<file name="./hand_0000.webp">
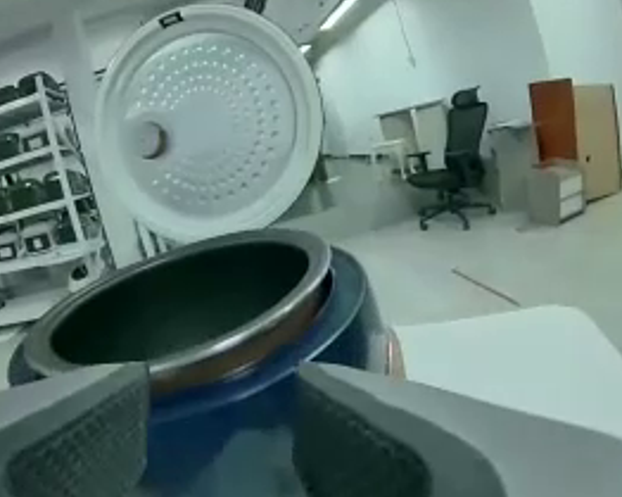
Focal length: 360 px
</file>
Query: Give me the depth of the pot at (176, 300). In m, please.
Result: 0.26 meters
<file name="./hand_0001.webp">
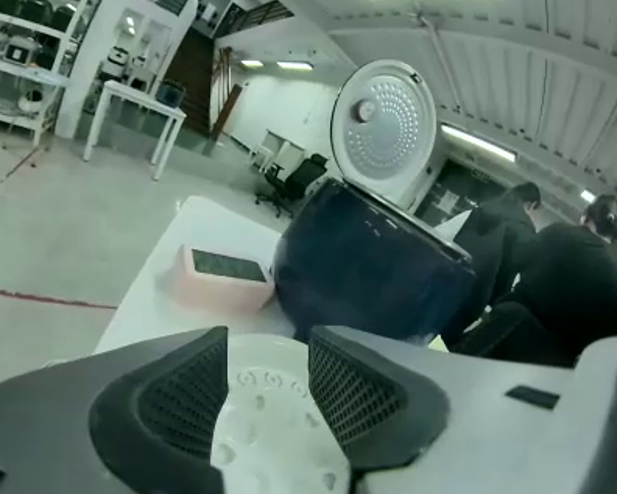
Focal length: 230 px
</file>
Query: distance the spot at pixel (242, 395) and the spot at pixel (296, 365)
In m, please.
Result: 0.07 meters
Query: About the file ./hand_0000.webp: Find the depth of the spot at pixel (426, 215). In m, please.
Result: 3.15 meters
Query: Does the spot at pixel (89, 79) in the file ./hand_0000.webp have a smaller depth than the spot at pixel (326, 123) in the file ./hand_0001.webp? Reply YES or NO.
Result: YES
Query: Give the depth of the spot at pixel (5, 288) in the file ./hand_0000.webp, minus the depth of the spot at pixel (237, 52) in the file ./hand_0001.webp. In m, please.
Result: -1.60 meters
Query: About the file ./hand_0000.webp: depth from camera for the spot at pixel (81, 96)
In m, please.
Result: 2.42 meters
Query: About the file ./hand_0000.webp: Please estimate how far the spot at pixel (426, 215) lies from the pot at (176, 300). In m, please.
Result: 3.11 meters
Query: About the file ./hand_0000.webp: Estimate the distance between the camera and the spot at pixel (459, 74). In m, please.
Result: 3.32 meters
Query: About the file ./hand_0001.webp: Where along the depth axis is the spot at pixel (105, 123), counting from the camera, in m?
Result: 1.78 meters
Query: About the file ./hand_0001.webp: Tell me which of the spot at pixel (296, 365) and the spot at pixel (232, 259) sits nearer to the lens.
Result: The spot at pixel (296, 365)
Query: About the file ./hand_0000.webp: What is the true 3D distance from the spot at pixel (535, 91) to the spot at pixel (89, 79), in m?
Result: 3.69 meters
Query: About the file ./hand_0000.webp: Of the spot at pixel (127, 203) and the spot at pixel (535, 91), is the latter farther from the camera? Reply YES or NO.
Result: YES
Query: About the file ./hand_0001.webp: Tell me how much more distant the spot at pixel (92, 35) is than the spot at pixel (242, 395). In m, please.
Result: 0.87 meters
